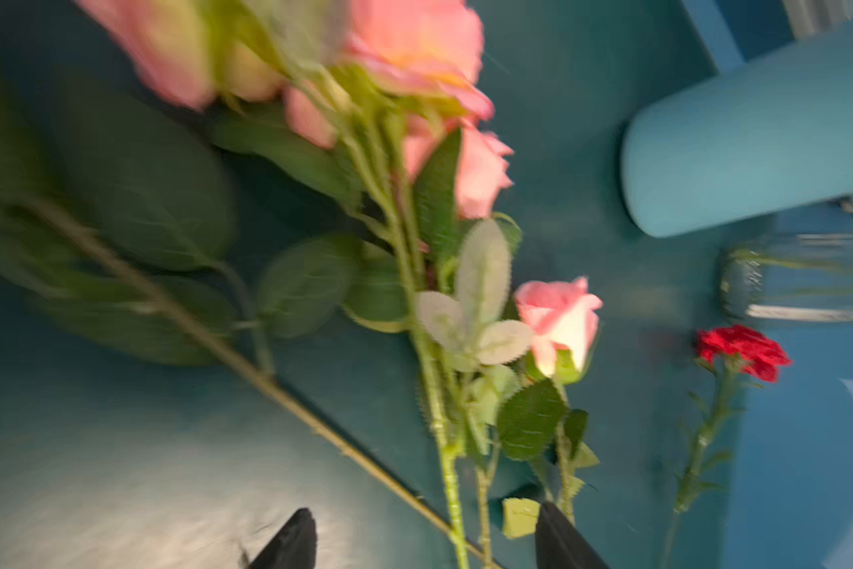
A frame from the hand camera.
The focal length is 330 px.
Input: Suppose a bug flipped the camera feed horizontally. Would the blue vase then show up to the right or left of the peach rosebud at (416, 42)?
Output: Left.
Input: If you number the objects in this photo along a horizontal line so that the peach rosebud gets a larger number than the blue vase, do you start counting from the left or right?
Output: Right.
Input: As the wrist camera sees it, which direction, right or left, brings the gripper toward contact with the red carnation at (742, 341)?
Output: Right.
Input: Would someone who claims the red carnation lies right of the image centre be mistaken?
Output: No.
